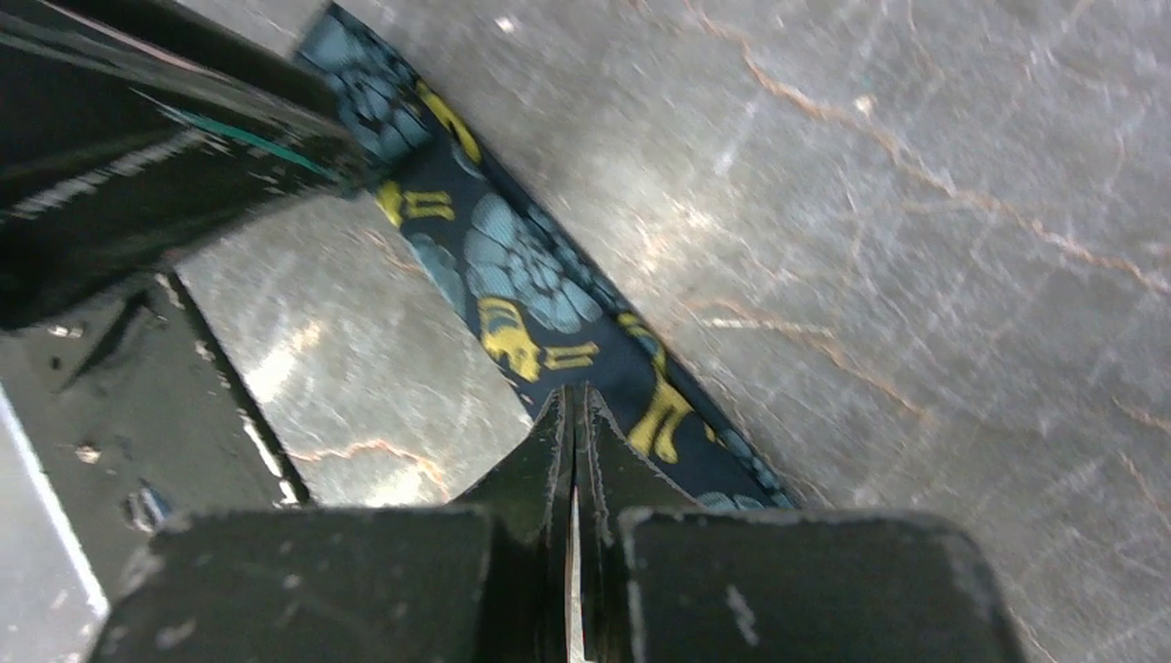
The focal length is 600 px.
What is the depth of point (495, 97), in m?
0.183
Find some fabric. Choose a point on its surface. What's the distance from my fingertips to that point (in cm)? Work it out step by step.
Where the fingertips would meet: pixel (576, 400), depth: about 15.0 cm
Fabric: pixel (554, 323), depth: about 16.5 cm
Ahead = object depth - fingertip depth = 16.5 - 15.0 = 1.5 cm
Right of the fingertips: about -0.6 cm
Down from the fingertips: about -1.9 cm
Distance = sqrt(ahead^2 + right^2 + down^2) = sqrt(1.5^2 + (-0.6)^2 + (-1.9)^2) = 2.5 cm
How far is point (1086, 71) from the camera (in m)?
0.129
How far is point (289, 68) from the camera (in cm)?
15.0
